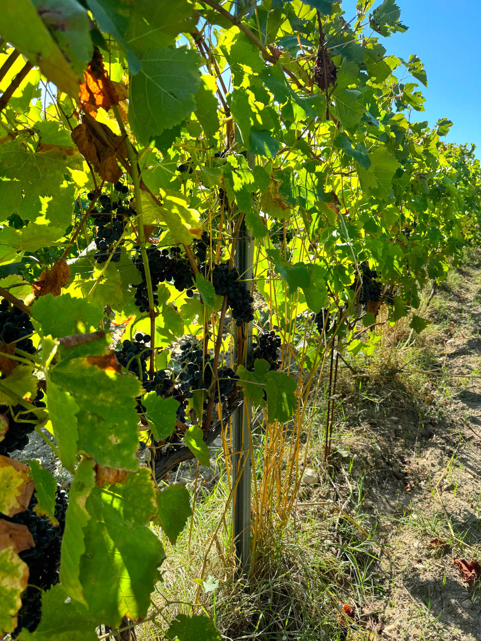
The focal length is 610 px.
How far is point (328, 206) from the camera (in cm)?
109.1
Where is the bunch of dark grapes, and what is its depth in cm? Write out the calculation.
Position in the image: (163, 273)
Edge pixels: (135, 292), (186, 257)
Span in pixels = sqrt((186 - 135)^2 + (292 - 257)^2) = 62 px
Physical span: about 9.8 cm
Depth = focal length * physical span / span in pixels = 610 * 9.8 / 62 = 96.4 cm
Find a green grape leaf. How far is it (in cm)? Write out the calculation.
Position in the image: (121, 549)
Edge pixels: (114, 625), (129, 474)
Span in pixels = sqrt((129 - 114)^2 + (625 - 474)^2) = 152 px
Physical span: about 12.3 cm
Depth = focal length * physical span / span in pixels = 610 * 12.3 / 152 = 49.4 cm
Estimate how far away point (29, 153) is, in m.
0.768
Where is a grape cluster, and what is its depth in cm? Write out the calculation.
Position in the image: (40, 557)
Edge pixels: (28, 629), (57, 484)
Span in pixels = sqrt((57 - 28)^2 + (629 - 484)^2) = 148 px
Physical span: about 16.3 cm
Depth = focal length * physical span / span in pixels = 610 * 16.3 / 148 = 67.2 cm
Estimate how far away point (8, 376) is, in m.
0.612
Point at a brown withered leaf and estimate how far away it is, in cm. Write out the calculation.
Position in the image: (99, 87)
Edge pixels: (94, 48), (106, 111)
Span in pixels = sqrt((106 - 94)^2 + (111 - 48)^2) = 64 px
Physical span: about 5.9 cm
Depth = focal length * physical span / span in pixels = 610 * 5.9 / 64 = 56.2 cm
